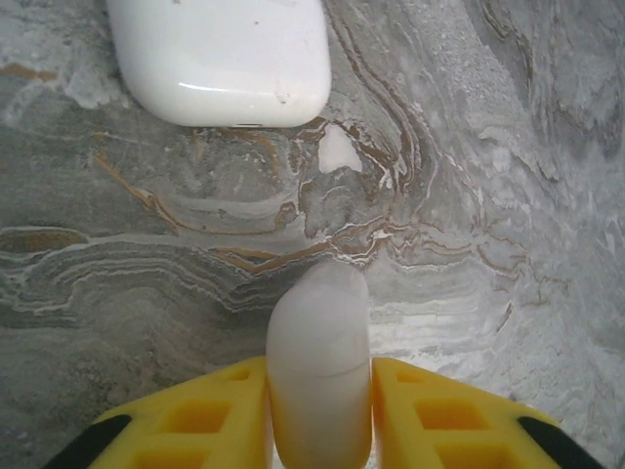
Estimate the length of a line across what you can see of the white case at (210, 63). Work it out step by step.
Actual size: about 5.6 cm
Edge pixels: (119, 63), (329, 63)
Size in the image = 329 - 119 = 210 px
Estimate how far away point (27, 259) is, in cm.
7.9
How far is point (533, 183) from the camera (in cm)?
25.4
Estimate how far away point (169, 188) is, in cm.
9.9
